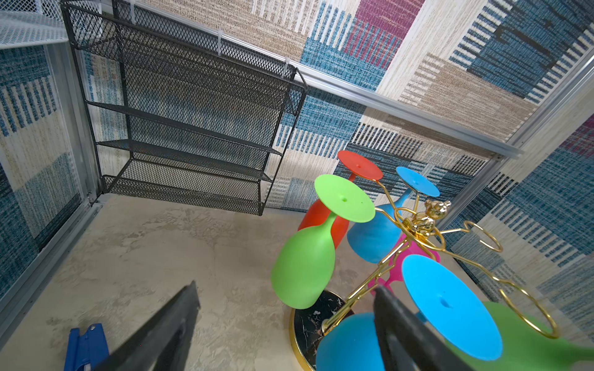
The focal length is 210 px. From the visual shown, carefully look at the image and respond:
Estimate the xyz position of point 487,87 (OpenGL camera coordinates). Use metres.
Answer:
(0.559, 0.237, -0.572)

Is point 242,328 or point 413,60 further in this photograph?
point 413,60

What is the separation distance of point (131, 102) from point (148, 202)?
226 millimetres

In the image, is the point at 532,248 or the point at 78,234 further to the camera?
the point at 532,248

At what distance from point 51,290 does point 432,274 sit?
53.9 centimetres

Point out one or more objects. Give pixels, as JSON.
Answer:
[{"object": "hanging green glass", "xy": [305, 266]}]

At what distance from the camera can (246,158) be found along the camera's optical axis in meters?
0.560

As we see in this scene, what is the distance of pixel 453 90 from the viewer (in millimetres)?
562

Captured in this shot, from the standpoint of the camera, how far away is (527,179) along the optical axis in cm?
66.1

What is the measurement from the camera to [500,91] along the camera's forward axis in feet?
1.920

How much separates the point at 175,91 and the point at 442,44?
2.046 ft

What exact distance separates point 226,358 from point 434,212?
1.233 feet

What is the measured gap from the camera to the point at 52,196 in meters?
0.425

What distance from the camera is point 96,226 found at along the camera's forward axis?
439 mm

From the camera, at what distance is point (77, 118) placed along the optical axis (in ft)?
1.435

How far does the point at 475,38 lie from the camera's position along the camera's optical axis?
49.0cm

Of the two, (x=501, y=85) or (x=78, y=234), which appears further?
(x=501, y=85)

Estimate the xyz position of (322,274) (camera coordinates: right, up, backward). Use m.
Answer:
(0.049, -0.118, -0.275)
